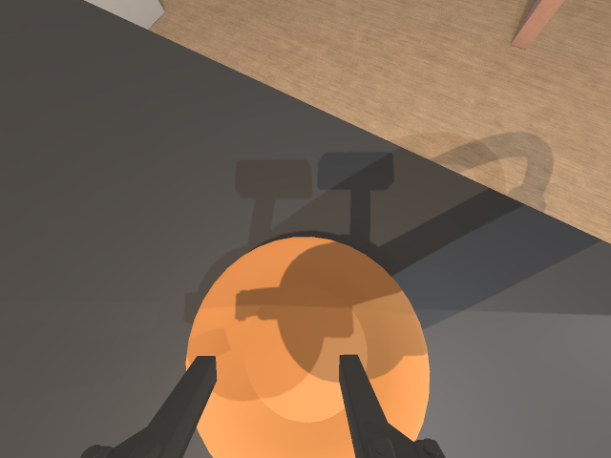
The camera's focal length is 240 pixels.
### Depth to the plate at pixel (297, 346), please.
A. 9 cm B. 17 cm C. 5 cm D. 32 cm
B.

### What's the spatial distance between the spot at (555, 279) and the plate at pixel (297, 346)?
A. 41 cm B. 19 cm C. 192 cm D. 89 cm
B.

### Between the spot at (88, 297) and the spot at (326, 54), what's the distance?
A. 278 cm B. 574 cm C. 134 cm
C.

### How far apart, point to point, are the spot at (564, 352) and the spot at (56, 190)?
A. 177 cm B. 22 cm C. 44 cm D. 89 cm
C.

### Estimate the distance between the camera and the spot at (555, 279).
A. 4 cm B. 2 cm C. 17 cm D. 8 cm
C.

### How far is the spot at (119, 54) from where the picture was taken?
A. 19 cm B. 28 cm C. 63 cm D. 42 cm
B.

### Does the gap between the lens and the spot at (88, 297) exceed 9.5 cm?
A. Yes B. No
A.

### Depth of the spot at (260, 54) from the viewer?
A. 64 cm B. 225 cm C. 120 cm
C.

